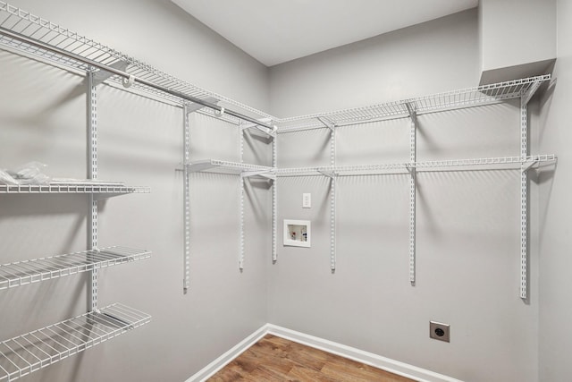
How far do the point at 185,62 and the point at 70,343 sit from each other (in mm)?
1640

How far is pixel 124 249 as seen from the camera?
1453 millimetres

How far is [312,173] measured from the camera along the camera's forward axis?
2371mm

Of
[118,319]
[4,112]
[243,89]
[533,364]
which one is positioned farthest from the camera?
[243,89]

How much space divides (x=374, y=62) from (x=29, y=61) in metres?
2.02

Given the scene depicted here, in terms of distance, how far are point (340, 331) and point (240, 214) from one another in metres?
1.23

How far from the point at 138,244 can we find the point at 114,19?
118 cm

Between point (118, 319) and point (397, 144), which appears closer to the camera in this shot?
point (118, 319)

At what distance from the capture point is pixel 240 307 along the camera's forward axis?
2285 mm

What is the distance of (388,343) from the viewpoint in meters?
2.07

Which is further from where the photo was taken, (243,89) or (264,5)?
(243,89)

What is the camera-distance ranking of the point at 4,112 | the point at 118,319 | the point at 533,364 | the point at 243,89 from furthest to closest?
the point at 243,89 > the point at 533,364 > the point at 118,319 > the point at 4,112

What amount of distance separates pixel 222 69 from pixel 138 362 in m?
1.97

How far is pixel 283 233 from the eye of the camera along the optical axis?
8.30ft

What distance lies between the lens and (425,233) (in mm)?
1952

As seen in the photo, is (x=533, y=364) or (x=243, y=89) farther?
(x=243, y=89)

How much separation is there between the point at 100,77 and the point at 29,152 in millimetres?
448

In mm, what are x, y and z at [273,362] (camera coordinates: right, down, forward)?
(-97, 1291, 2123)

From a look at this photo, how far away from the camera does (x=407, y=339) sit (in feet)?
6.56

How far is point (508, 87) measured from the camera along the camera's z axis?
1.65 meters

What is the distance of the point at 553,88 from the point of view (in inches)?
57.0

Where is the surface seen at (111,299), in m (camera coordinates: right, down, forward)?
(-0.89, 0.55, 1.43)

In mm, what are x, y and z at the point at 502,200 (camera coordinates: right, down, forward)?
(1334, 60, 1736)
